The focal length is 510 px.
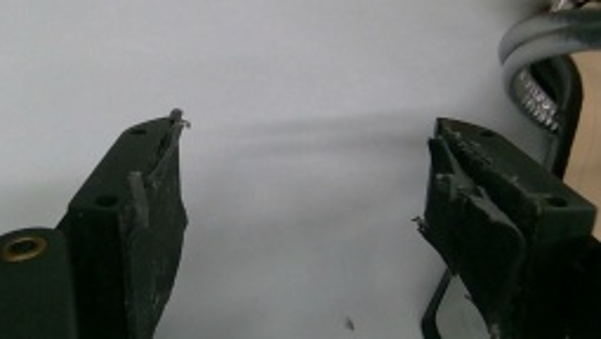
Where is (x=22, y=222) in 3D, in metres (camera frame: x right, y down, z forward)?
(-0.076, 0.014, 0.135)

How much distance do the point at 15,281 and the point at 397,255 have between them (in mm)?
120

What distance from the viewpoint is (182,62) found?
177mm

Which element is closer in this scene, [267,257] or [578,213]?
[578,213]

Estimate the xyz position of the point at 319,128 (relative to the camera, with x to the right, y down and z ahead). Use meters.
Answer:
(0.006, -0.014, 0.178)

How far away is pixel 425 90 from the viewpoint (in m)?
0.201

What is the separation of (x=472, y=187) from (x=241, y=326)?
0.249 feet

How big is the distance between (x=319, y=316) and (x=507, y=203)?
3.03 inches

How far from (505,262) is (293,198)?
88 millimetres

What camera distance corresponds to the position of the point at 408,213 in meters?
0.170

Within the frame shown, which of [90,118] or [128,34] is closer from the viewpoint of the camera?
[90,118]

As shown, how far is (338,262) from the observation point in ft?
0.506

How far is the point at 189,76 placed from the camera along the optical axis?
17.5cm

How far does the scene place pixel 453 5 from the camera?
0.235 metres

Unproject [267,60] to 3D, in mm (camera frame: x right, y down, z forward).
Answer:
(-13, -41, 188)

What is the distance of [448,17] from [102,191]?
19.7cm

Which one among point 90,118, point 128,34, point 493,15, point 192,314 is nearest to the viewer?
point 192,314

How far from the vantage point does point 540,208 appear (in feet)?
0.242

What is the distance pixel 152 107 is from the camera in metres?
0.165

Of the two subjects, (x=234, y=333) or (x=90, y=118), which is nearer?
(x=234, y=333)

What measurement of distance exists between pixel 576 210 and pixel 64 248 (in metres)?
0.070

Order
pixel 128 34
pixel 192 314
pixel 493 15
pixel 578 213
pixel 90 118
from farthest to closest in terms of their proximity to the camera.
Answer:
pixel 493 15
pixel 128 34
pixel 90 118
pixel 192 314
pixel 578 213

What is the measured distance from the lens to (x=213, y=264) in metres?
0.144
